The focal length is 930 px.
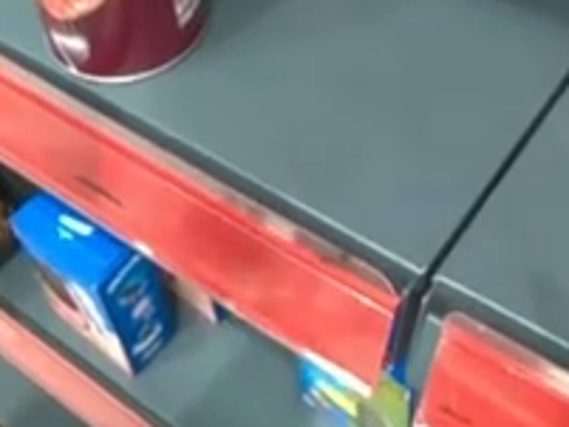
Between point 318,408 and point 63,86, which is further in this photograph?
point 318,408

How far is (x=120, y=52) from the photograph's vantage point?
13.25 inches

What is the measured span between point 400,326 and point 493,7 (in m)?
0.132

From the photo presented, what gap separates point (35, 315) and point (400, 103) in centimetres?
49.5

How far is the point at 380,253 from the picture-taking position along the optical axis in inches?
11.57

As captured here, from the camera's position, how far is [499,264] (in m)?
0.286

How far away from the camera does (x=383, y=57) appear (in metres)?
0.340

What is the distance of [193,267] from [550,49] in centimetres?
15.0

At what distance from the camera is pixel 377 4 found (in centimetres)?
35.5

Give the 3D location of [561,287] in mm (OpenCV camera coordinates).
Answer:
(81, 21, 280)

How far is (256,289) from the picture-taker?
0.321 meters

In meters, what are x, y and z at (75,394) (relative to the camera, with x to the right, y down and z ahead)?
(-0.163, 0.139, 0.741)

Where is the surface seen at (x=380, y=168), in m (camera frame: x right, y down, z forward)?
(0.032, -0.015, 0.311)

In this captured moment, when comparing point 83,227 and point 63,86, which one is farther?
point 83,227

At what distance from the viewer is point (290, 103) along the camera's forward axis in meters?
0.333

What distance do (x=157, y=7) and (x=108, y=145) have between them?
5.4 centimetres

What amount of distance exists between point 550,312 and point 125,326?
16.84 inches

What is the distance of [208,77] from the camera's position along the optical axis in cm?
34.5

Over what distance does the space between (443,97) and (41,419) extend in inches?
33.21

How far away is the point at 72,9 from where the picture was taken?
322 millimetres

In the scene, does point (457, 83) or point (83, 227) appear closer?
point (457, 83)
